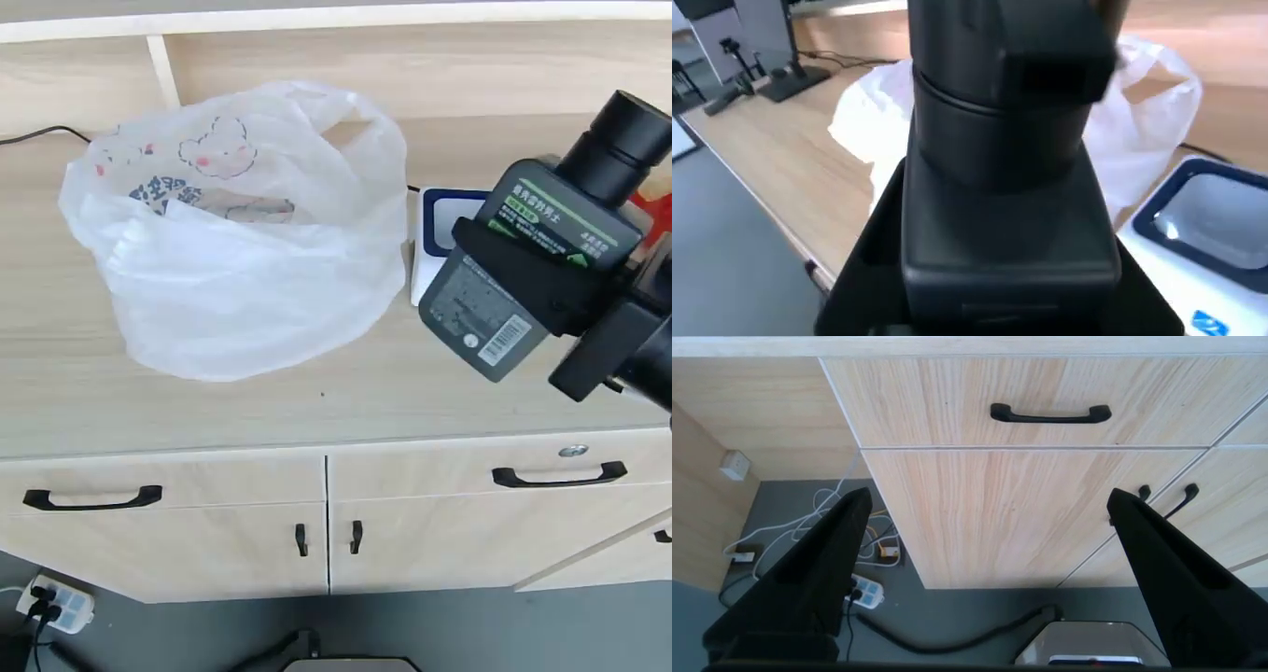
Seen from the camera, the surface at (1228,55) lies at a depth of 45 cm.
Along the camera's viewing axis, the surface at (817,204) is 44 cm out.
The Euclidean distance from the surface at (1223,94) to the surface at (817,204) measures 53 cm.
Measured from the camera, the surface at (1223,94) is 43 cm away.
